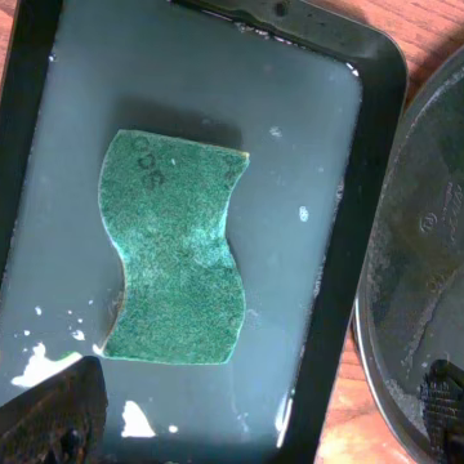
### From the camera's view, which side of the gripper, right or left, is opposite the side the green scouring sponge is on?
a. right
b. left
a.

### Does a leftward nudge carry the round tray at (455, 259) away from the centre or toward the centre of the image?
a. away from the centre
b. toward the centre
b.

